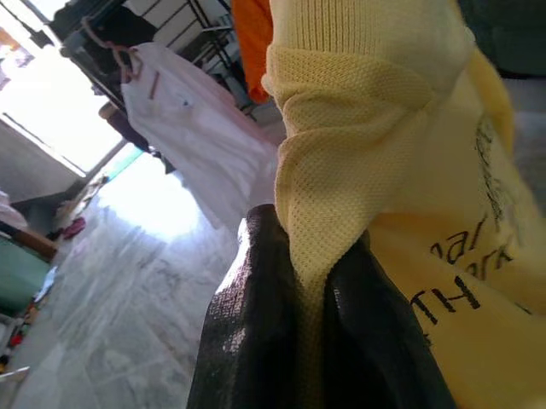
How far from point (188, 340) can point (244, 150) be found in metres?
0.682

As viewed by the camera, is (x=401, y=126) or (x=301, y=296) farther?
(x=401, y=126)

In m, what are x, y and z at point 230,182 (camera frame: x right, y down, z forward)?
(-0.105, -0.051, 0.783)

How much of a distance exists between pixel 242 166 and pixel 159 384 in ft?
2.499

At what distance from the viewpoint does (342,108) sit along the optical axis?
8.2 cm

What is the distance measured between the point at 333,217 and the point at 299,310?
1.9 cm

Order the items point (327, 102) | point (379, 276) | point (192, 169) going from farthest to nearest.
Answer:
point (192, 169) > point (327, 102) > point (379, 276)

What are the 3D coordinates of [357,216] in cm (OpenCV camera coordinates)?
(1.6, 0.2, 7.0)

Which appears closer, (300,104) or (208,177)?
(300,104)

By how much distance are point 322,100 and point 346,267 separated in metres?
0.041

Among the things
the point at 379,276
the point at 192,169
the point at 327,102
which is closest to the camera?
the point at 379,276

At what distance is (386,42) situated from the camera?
91 millimetres

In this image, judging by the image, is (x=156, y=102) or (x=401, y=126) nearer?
(x=401, y=126)

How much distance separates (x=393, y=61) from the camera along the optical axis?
0.301ft

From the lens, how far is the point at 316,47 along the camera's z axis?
8.6 centimetres

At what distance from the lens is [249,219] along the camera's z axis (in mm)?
78

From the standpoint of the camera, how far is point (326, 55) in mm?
85

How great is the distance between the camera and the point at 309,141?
73 mm

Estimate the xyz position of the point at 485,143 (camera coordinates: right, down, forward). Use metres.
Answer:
(0.121, -0.036, 0.201)

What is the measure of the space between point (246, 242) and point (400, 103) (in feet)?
0.188

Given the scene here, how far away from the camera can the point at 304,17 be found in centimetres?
8.8

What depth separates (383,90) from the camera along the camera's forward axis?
8.8 cm

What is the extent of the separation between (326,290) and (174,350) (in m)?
1.222
